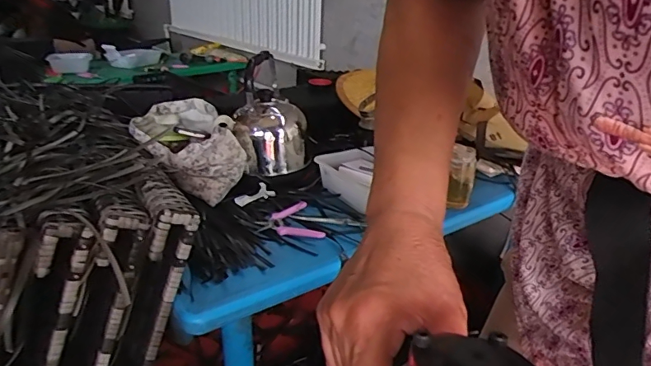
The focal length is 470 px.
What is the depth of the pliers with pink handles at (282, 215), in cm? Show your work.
Edges: (257, 230), (326, 235)
Actual size ≈ 15.0 cm
Size in the image = √((326 − 257)² + (235 − 230)²) = 69 px
Depth = focal length × actual size ÷ size in the image = 470 × 15.0 ÷ 69 = 102.2 cm
